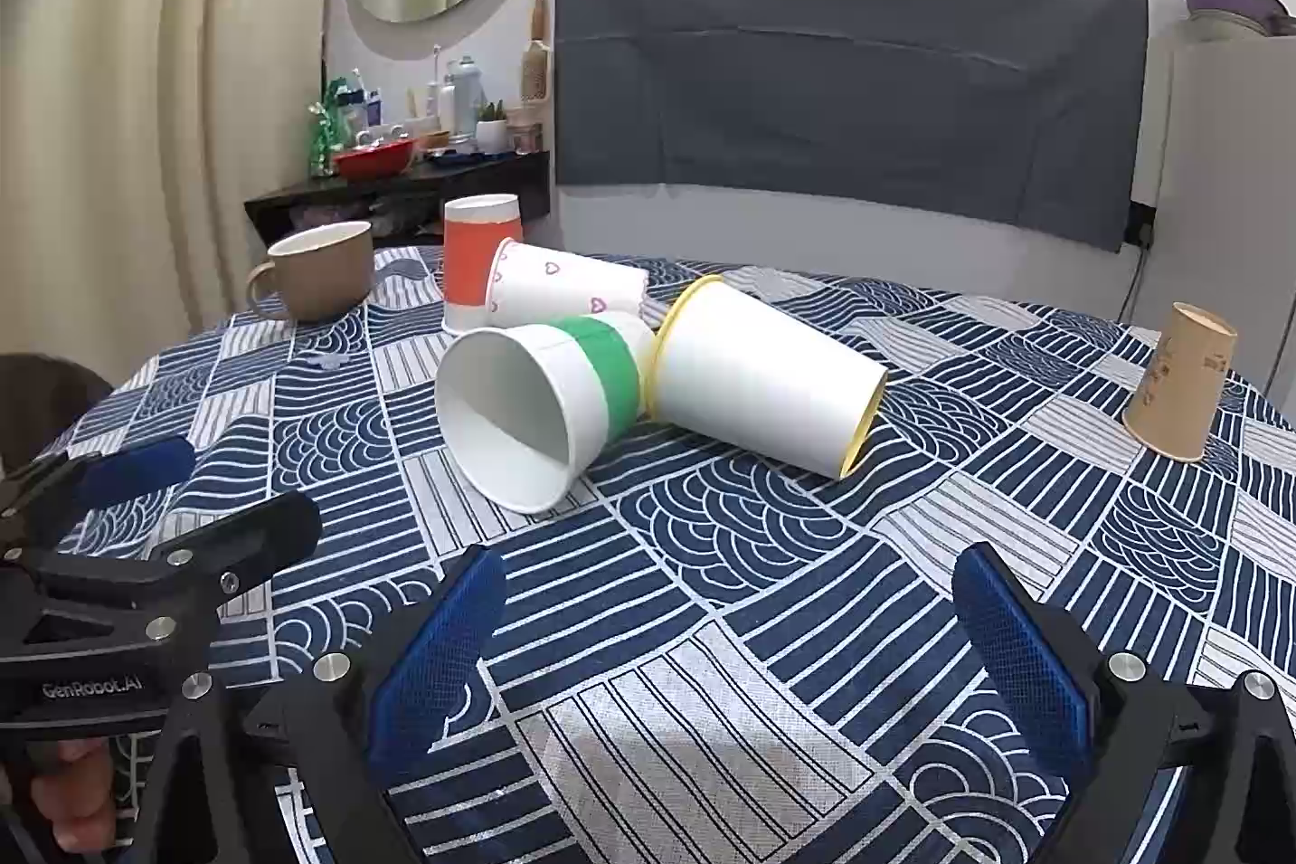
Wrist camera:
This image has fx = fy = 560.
Suppose the yellow-rimmed white cup near <768, 389> is rotated so it points at the orange cup near <475, 253>. Does it then point right or left in the camera's view? left
If the yellow-rimmed white cup near <768, 389> and the beige mug near <316, 271> were lined up directly in front of the lens without changing how far each is from it, which would stay fully visible, the yellow-rimmed white cup near <768, 389> or the beige mug near <316, 271>? the yellow-rimmed white cup
Would the yellow-rimmed white cup near <768, 389> need a longer hook than the beige mug near <316, 271> to pull it in to the camera? no
From the camera's view, which of the two is not the leftmost: the beige mug near <316, 271> or the yellow-rimmed white cup near <768, 389>? the yellow-rimmed white cup
If this photo were turned upside down, would the heart-print cup near <561, 289> show up to the left or right of the beige mug near <316, 271>? left
